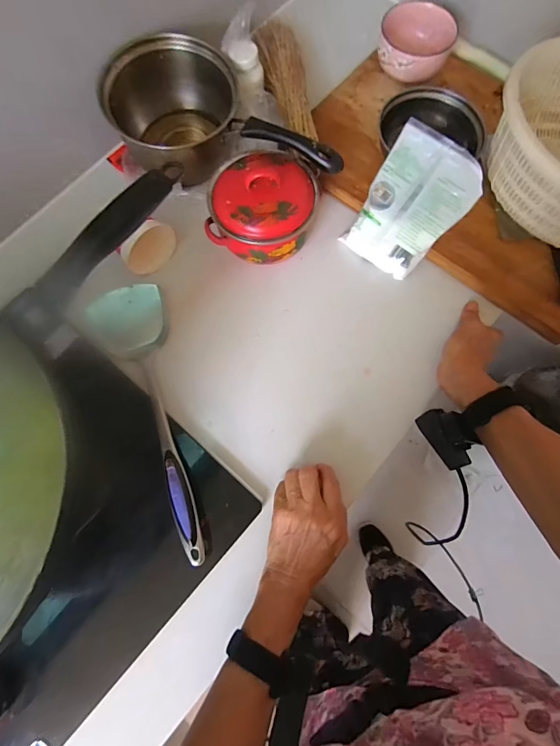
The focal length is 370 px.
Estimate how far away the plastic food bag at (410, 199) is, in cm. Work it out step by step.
Edge pixels: (454, 142), (376, 267)
True size: about 18.7 cm
Size in the image = sqrt((454 - 376)^2 + (267 - 142)^2) = 147 px
Depth = focal length * true size / size in the image = 370 * 18.7 / 147 = 47.1 cm
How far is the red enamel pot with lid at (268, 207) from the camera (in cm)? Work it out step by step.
Edge pixels: (207, 199), (319, 199)
True size: about 14.5 cm
Size in the image = 319 - 207 = 112 px
Depth = focal length * true size / size in the image = 370 * 14.5 / 112 = 47.9 cm
